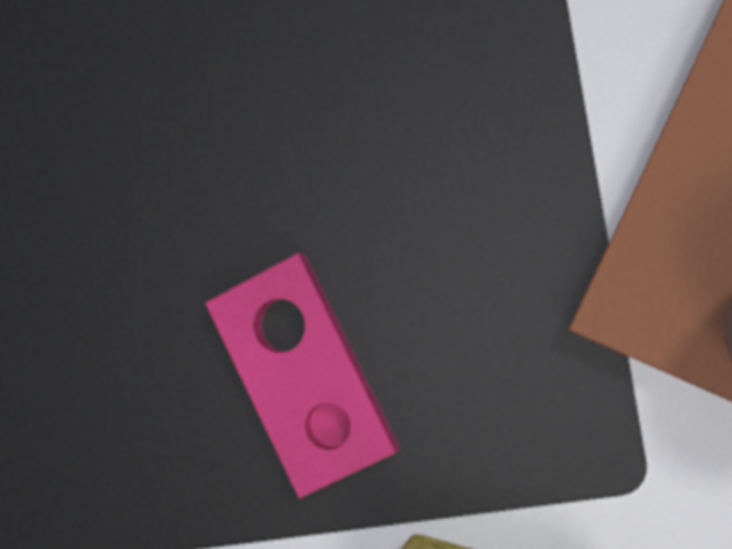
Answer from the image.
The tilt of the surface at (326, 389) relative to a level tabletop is 0°.
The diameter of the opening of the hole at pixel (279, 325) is 2 cm.
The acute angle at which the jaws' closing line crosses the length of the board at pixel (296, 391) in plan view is 64°.
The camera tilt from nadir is 12°.
